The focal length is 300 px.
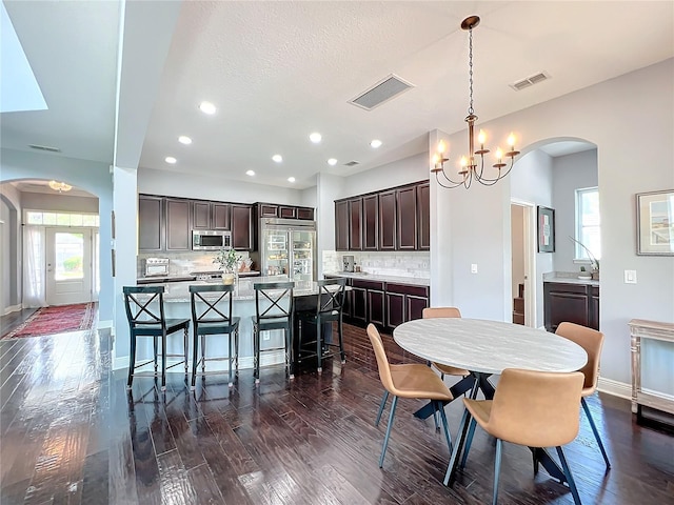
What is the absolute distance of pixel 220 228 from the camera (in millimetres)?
6402

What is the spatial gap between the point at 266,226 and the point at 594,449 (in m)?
5.81

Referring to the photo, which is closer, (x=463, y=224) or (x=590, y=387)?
(x=590, y=387)

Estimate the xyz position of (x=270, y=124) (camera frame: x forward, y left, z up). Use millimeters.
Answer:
(3834, 863, 1652)

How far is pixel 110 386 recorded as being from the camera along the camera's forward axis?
310 cm

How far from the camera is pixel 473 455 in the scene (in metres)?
2.04

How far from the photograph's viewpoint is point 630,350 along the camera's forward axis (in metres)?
2.75

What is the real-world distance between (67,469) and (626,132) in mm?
5175

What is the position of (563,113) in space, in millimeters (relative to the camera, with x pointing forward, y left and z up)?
(3156, -2412, 1483)

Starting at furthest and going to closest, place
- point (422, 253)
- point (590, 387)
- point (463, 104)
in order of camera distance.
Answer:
point (422, 253) → point (463, 104) → point (590, 387)

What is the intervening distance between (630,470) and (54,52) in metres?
5.16

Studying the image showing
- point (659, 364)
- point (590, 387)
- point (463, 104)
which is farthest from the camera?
point (463, 104)

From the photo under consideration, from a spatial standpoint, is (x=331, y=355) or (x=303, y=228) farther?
(x=303, y=228)

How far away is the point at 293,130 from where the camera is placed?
13.3 ft

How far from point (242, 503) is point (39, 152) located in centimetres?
622

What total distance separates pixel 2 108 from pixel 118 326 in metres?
2.80

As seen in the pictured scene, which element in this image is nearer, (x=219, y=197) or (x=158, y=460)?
(x=158, y=460)

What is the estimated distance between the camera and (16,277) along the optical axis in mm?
6965

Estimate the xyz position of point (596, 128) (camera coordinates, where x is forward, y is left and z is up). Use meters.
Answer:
(2.95, -2.58, 1.23)

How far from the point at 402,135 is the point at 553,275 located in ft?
11.8

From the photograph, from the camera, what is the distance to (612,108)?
286 cm

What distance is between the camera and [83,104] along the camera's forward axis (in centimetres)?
332

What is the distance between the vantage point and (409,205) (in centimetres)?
499
